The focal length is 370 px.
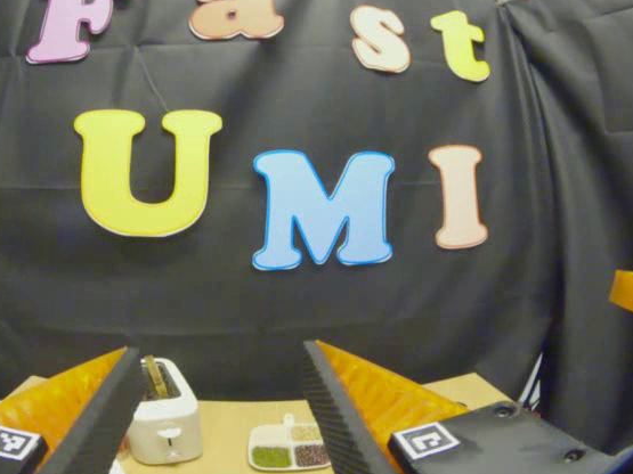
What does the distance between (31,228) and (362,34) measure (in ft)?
3.382

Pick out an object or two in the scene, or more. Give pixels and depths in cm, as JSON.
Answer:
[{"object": "white toaster", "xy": [164, 432], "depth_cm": 47.3}]

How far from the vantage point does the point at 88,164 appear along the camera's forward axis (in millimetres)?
682

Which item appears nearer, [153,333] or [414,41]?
[153,333]

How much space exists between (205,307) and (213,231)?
7.88 inches

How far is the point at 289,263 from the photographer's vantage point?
2.738ft

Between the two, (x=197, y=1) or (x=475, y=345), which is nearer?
(x=197, y=1)

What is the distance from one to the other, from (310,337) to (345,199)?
0.380 meters

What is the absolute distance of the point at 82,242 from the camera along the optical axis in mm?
695

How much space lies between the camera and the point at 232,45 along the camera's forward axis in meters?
0.769

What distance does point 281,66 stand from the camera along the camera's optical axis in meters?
0.802

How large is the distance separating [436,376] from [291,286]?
503mm

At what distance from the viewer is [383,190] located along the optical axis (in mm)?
870

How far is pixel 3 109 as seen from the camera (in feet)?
1.916

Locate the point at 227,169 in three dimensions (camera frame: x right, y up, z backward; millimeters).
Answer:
(-200, 174, -792)

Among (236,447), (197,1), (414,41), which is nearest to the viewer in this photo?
(236,447)

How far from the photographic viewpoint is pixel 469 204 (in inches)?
35.99

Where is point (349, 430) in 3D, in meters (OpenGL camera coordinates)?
(0.013, -0.062, -0.091)
